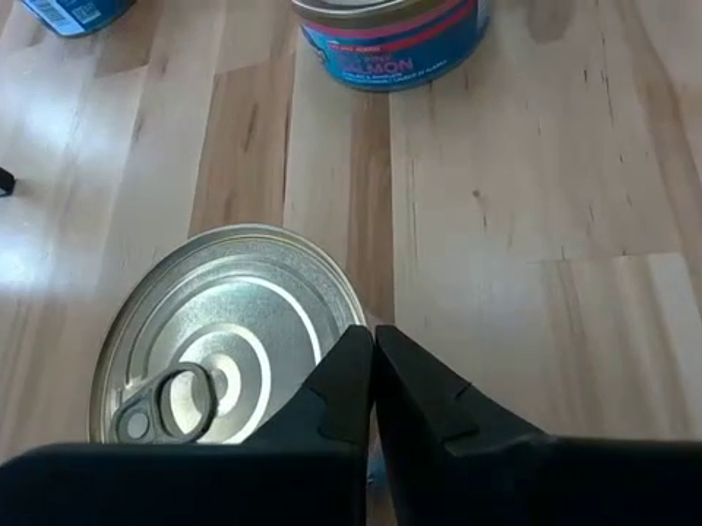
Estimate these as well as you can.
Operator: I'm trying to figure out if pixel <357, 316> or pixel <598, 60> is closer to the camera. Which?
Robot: Pixel <357, 316> is nearer the lens.
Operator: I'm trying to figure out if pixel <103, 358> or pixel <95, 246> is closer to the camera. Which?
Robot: Pixel <103, 358> is nearer the lens.
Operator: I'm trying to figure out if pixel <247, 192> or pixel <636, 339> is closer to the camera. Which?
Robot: Pixel <636, 339> is nearer the lens.
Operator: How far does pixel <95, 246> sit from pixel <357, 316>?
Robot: Around 15.3 cm.
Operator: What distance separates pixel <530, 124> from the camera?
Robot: 17.8 cm, roughly.
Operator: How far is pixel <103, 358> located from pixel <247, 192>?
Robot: approx 9.3 cm
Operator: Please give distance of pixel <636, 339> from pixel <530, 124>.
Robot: Straight line: 8.4 cm.
